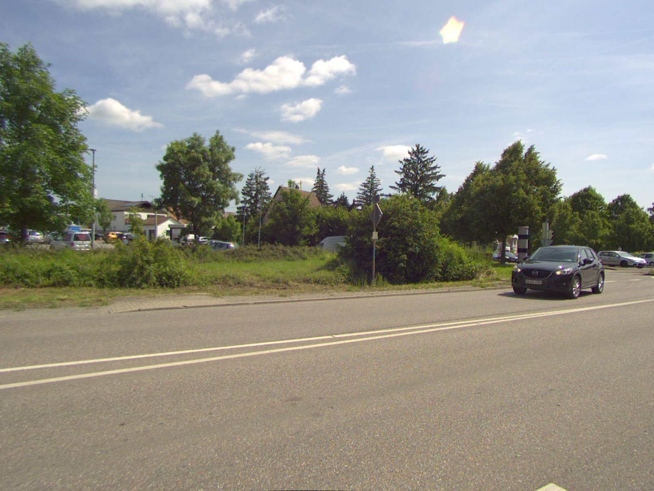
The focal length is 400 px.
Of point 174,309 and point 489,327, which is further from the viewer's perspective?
point 174,309

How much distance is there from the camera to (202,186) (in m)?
24.9

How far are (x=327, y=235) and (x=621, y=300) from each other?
109 ft

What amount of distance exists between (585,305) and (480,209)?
28241 millimetres

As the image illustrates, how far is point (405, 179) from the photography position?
66.8m

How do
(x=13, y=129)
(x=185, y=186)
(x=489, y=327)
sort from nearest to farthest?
(x=489, y=327), (x=13, y=129), (x=185, y=186)

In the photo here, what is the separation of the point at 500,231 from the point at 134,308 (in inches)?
1269

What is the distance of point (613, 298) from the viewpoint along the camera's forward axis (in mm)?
12405

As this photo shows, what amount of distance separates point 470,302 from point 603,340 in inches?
159

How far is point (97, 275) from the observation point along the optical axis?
43.7 feet

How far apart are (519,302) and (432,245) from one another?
961 cm

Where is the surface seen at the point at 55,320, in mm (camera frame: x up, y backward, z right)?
(-1293, -6990, -4867)

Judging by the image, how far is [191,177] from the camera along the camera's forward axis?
24057 millimetres

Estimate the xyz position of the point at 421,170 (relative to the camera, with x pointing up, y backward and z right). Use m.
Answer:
(11.76, -66.93, 15.45)

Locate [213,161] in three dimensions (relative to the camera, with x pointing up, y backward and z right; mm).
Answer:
(5069, -24929, -7119)

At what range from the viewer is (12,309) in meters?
5.52

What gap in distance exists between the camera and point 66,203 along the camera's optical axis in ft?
61.2

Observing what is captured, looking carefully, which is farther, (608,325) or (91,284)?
(91,284)

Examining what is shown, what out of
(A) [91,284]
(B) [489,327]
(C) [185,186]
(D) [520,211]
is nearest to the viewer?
(B) [489,327]

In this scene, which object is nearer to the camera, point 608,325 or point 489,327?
point 489,327

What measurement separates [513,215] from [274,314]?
27.8m

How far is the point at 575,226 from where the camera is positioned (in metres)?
71.5

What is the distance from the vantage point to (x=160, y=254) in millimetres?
14949
